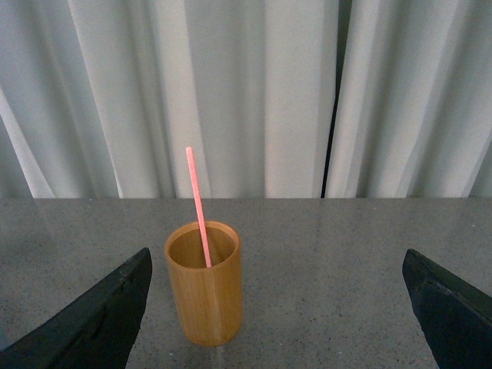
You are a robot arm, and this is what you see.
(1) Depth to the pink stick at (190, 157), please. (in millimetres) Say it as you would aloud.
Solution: three hundred forty-eight millimetres
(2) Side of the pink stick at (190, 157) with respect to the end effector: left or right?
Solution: left
